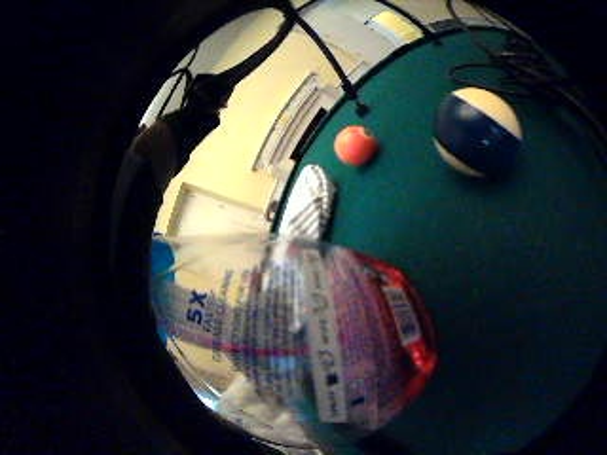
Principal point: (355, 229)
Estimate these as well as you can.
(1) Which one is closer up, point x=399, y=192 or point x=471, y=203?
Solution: point x=471, y=203
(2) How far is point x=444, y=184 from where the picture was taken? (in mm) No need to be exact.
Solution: 119 mm
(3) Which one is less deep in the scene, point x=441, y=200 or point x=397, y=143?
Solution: point x=441, y=200
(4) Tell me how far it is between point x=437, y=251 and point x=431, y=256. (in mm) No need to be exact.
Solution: 7 mm
